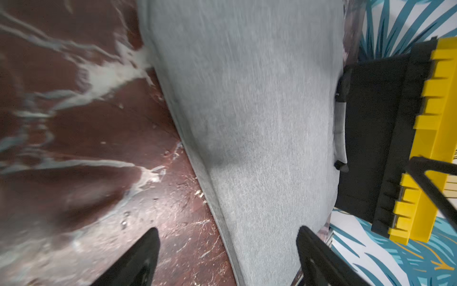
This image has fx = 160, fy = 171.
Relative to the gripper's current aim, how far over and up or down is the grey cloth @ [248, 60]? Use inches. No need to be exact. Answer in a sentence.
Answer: Depth aside, aligning with the grey cloth @ [248, 60] needs a move of 1 in to the right and 3 in up.
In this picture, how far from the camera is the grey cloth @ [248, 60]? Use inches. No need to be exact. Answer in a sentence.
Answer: The camera sees the grey cloth @ [248, 60] at a depth of 5 in.
